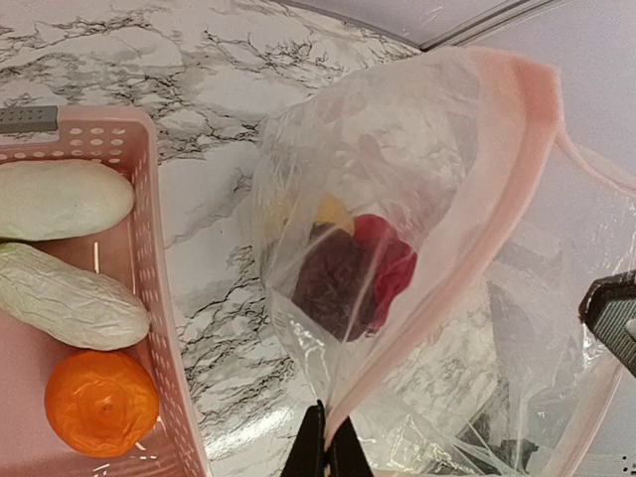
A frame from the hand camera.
what depth is the spot at column 167, row 172 at
26.4 cm
What depth would a depth sensor at the camera report for the spot at column 38, row 301?
15.1 cm
Looking at this photo, what's the depth of the spot at column 268, row 428?
29.0 cm
